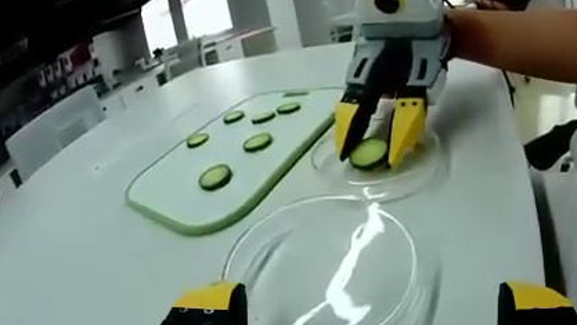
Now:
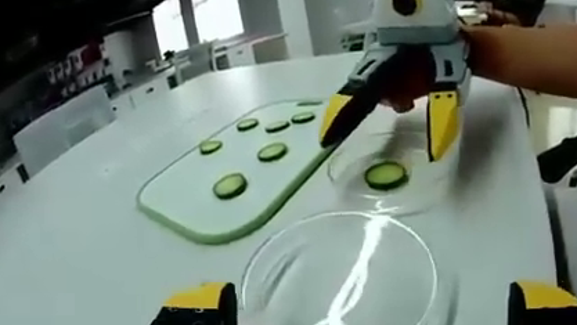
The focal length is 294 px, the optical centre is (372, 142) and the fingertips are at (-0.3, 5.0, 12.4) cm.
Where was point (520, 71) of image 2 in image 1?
[509, 54]
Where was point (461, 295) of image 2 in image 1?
[443, 280]
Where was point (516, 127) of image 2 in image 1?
[502, 113]
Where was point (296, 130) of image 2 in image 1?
[282, 120]
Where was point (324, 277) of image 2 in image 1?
[309, 262]
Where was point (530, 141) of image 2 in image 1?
[516, 126]
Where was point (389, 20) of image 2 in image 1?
[372, 16]
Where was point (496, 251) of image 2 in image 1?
[481, 237]
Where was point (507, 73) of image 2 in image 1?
[495, 57]
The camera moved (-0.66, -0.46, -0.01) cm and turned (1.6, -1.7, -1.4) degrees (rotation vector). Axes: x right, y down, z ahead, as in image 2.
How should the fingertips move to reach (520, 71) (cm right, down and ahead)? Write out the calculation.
In image 1: (509, 54)
Lens distortion: too large to triangulate
Depth by eye: about 28.6 cm
Right of the camera: about 16.4 cm
Down from the camera: about -7.8 cm
Offset = (right, down, depth) - fingertips = (16.4, -7.8, 28.6) - (-0.3, 5.0, 12.4) = (16.7, -12.8, 16.2) cm
Between the fingers? no
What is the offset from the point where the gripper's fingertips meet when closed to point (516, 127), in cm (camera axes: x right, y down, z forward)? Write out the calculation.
In image 1: (502, 113)
Lens distortion: too large to triangulate
Depth by eye: about 28.1 cm
Right of the camera: about 15.2 cm
Down from the camera: about -1.5 cm
Offset = (right, down, depth) - fingertips = (15.2, -1.5, 28.1) - (-0.3, 5.0, 12.4) = (15.5, -6.5, 15.7) cm
Between the fingers? no
